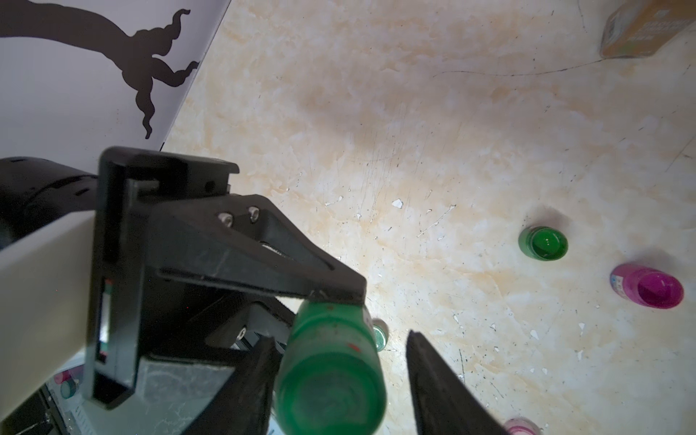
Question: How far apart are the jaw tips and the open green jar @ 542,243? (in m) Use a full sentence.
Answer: Right now, the open green jar @ 542,243 is 0.255 m from the gripper tips.

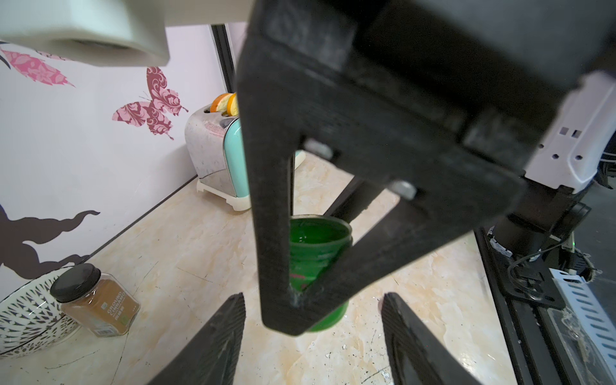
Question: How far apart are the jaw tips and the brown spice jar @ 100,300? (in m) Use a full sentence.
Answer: Right now, the brown spice jar @ 100,300 is 0.339 m from the gripper tips.

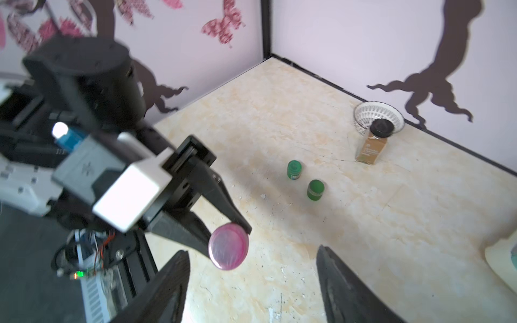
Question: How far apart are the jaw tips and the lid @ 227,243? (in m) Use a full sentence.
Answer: Right now, the lid @ 227,243 is 0.062 m from the gripper tips.

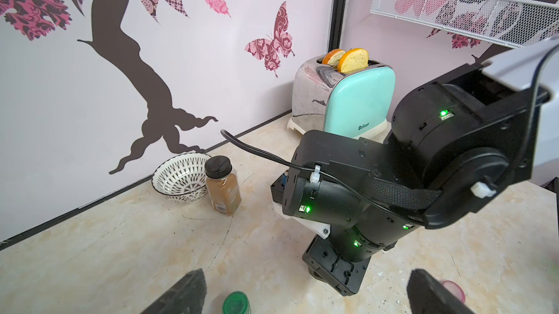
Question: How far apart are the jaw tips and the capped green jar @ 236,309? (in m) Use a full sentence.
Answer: Right now, the capped green jar @ 236,309 is 0.237 m from the gripper tips.

